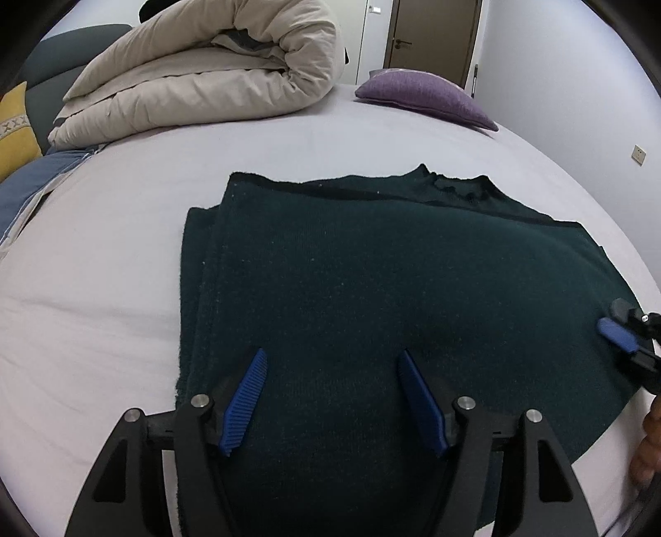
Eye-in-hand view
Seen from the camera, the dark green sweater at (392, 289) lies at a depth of 13.4 cm.
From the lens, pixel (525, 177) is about 36.0 cm away.
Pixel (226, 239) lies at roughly 14.7 cm from the camera.
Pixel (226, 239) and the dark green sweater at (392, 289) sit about 10.4 cm from each other.
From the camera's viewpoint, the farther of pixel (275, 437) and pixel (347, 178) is pixel (347, 178).
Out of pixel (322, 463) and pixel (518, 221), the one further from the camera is pixel (518, 221).
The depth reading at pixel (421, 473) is 7.9 cm.
